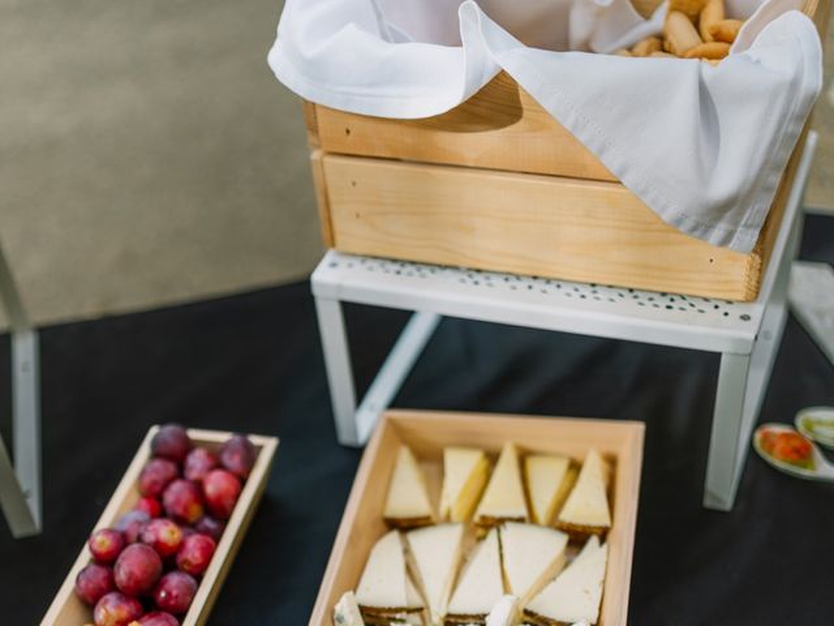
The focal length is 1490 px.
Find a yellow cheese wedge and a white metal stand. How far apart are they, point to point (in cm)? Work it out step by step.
Yellow cheese wedge: at (588, 501), depth ≈ 106.4 cm
White metal stand: at (577, 317), depth ≈ 104.6 cm
Offset in the image plane ≈ 13.2 cm
Depth offset = 106.4 - 104.6 = 1.8 cm
Total distance = sqrt(offset in the image plane^2 + depth offset^2) = sqrt(13.2^2 + 1.8^2) = 13.3 cm
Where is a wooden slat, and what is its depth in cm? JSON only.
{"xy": [523, 226], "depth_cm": 105.2}
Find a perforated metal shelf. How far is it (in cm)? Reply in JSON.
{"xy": [540, 301], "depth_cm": 105.9}
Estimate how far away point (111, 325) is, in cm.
134.4
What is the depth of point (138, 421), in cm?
123.8
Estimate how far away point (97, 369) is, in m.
1.297
